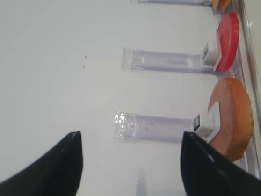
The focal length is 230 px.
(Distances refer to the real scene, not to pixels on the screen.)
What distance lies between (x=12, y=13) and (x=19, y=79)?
0.498 ft

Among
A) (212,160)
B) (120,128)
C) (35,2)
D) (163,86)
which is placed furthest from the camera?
(35,2)

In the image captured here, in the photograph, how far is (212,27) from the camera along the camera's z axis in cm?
40.0

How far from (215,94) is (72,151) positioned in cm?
22.5

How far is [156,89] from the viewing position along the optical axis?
351 mm

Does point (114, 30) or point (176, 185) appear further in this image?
point (114, 30)

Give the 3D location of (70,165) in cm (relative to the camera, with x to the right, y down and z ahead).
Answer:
(-2.6, 2.9, 10.0)

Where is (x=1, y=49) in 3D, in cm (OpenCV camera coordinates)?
(-22.0, -8.2, 39.0)

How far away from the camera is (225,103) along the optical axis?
0.823ft

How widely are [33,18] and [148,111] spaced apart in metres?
0.280

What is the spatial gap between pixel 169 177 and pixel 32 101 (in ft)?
0.734

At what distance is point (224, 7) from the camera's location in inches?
15.83

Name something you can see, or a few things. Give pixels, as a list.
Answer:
- clear holders (155,126)

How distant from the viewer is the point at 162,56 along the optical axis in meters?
0.377

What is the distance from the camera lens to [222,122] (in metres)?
0.255

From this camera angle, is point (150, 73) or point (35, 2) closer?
point (150, 73)

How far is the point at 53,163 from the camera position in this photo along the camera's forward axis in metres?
0.085

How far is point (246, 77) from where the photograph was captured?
0.354 meters
